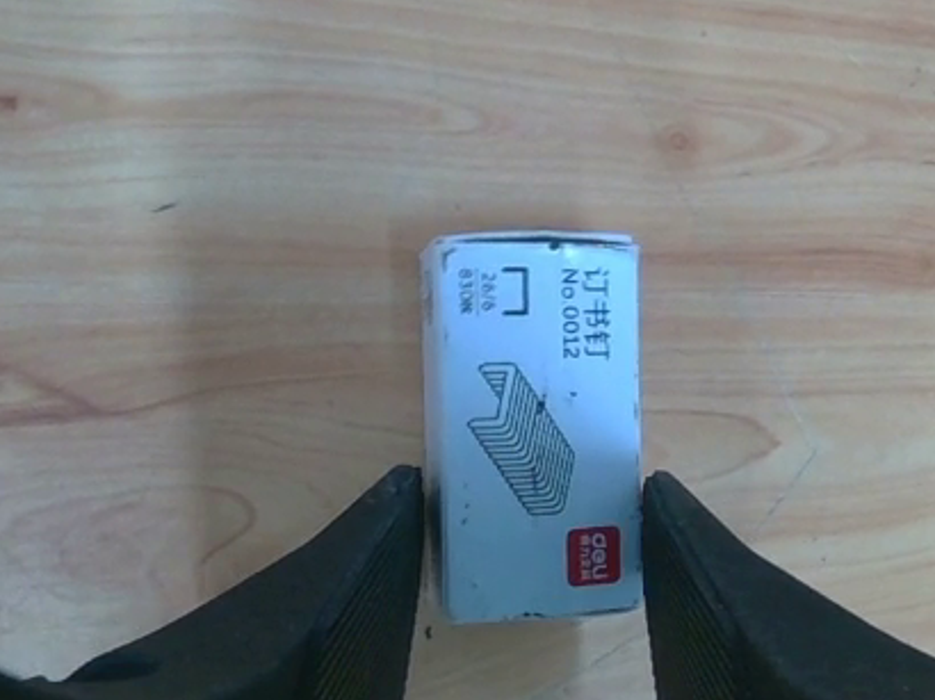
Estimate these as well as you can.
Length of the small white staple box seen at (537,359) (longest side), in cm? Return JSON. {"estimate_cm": 5.3}
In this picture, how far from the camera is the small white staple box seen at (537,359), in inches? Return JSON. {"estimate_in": 5.3}
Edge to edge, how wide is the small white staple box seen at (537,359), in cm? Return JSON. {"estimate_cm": 3.0}
